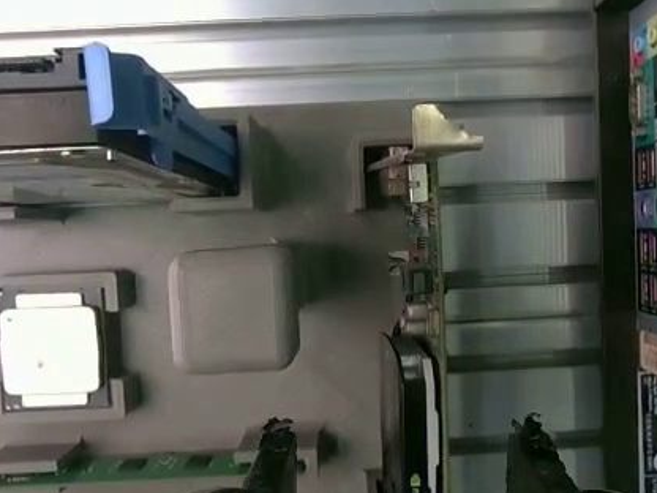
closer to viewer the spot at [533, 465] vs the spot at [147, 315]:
spot at [533, 465]
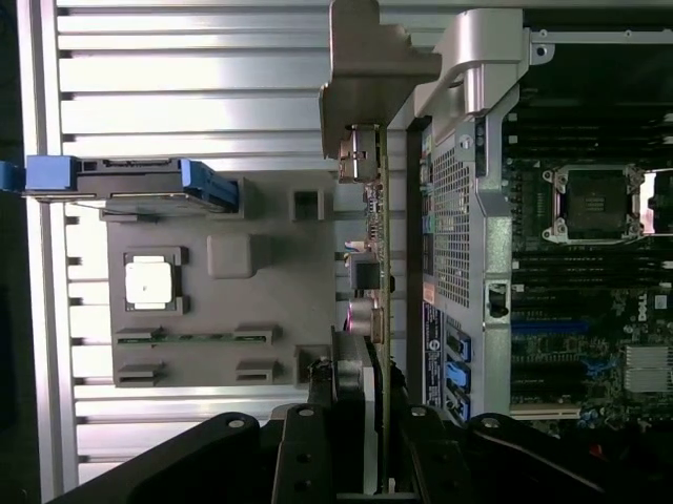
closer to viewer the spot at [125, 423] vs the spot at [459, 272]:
spot at [459, 272]
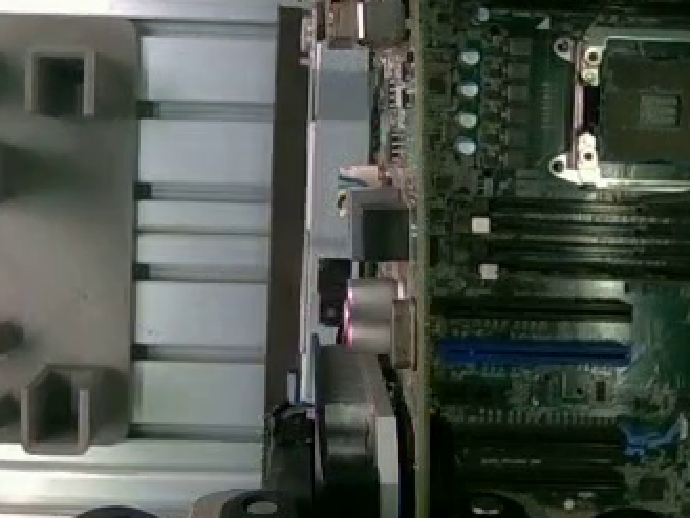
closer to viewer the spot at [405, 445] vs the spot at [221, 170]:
spot at [405, 445]
